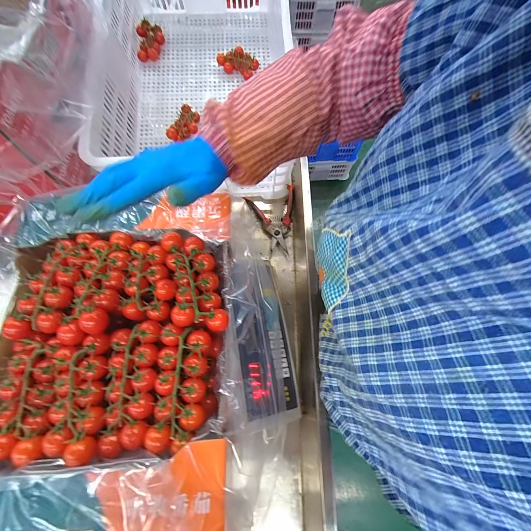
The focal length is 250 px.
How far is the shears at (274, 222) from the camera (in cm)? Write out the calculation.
Edge pixels: (287, 184), (287, 258)
Real span across the view ~ 17.3 cm
Span in pixels = 258 - 184 = 74 px
Depth = focal length * real span / span in pixels = 250 * 17.3 / 74 = 58.4 cm
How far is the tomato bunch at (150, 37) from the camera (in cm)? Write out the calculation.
Edge pixels: (144, 17), (146, 62)
Real span across the view ~ 12.2 cm
Span in pixels = sqrt((146 - 144)**2 + (62 - 17)**2) = 45 px
Depth = focal length * real span / span in pixels = 250 * 12.2 / 45 = 67.8 cm
